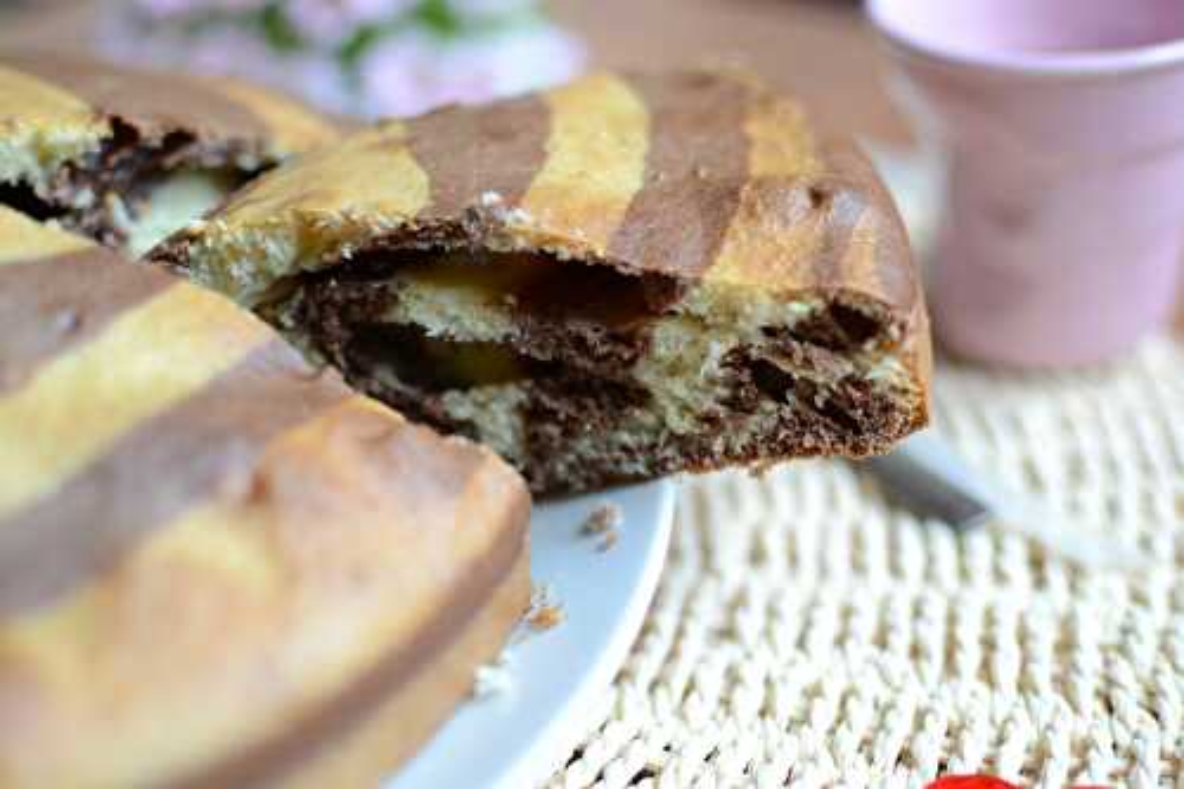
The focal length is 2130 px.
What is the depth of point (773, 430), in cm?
30.4
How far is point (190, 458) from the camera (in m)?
0.254
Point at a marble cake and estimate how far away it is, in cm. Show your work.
Pixel: (597, 278)
Endpoints: (157, 249), (924, 313)
Apparent size = √((924 − 157)² + (313 − 249)²) = 770 px
Physical size ≈ 11.0 cm
Depth = focal length × physical size / apparent size = 2130 × 11.0 / 770 = 30.4 cm
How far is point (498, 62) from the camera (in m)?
0.450
